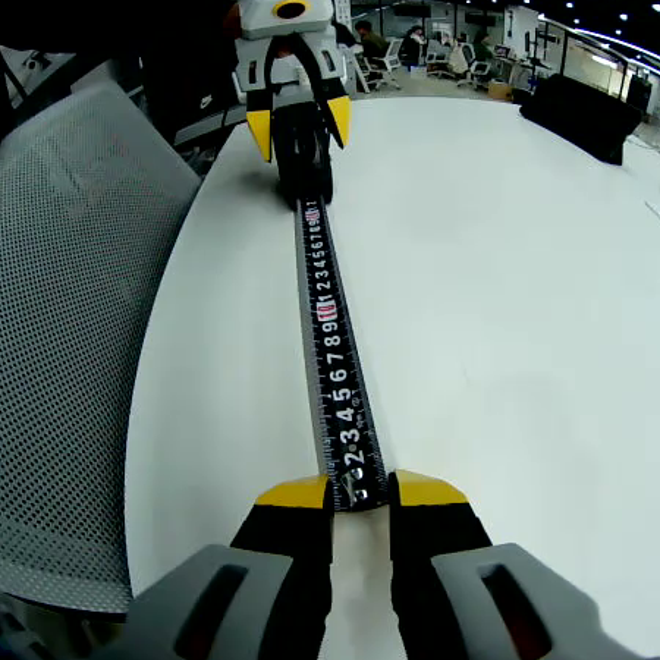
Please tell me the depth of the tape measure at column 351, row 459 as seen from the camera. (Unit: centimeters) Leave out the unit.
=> 12
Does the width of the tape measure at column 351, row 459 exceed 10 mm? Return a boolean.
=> true
